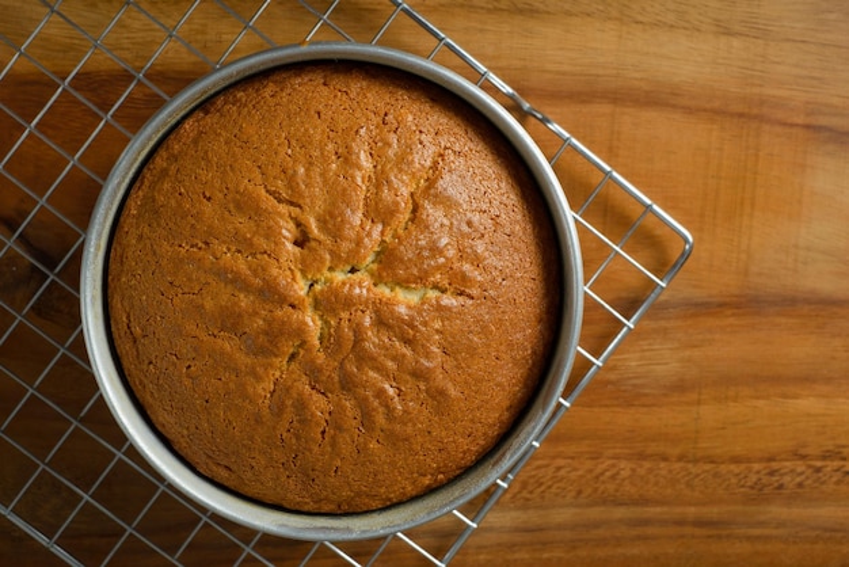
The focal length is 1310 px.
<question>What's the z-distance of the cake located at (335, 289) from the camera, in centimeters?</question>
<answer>54 cm.</answer>
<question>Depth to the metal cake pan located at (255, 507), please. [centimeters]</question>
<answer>58 cm.</answer>
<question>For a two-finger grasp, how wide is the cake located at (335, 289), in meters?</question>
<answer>0.19 m.</answer>
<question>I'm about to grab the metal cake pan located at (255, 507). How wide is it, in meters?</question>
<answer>0.21 m.</answer>
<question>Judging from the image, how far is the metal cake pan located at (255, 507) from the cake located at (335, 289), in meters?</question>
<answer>0.11 m.</answer>
